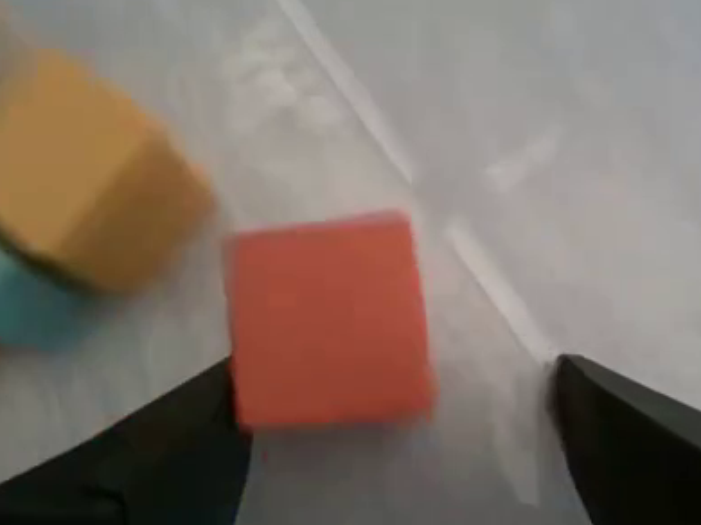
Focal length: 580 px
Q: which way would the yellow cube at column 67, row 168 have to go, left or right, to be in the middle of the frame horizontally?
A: right
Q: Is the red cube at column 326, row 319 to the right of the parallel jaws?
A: no
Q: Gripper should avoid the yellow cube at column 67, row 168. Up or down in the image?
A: down
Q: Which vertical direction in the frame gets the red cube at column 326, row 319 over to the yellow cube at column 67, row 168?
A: up
